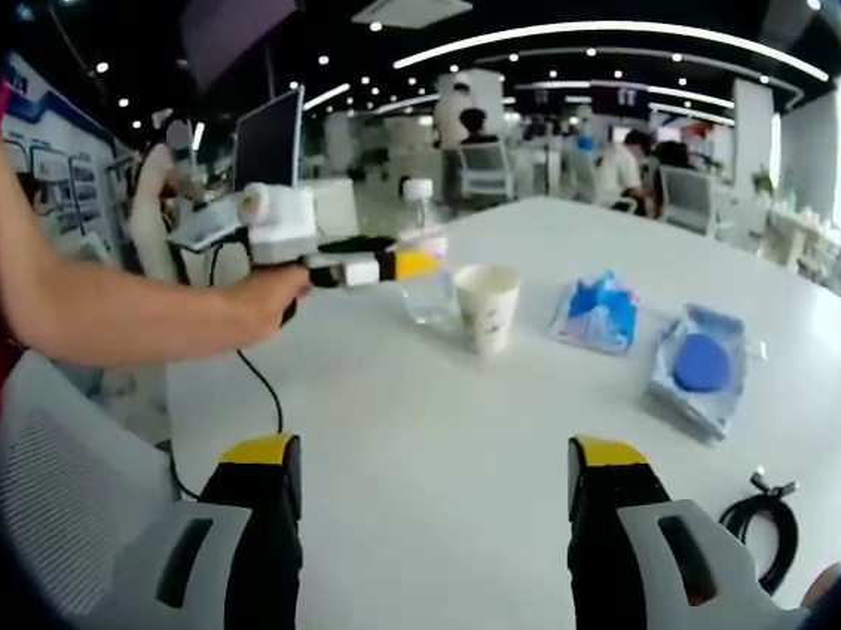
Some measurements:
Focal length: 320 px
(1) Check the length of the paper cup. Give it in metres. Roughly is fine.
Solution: My estimate is 0.10 metres.
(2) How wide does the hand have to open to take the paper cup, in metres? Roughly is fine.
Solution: I'd estimate 0.06 metres.
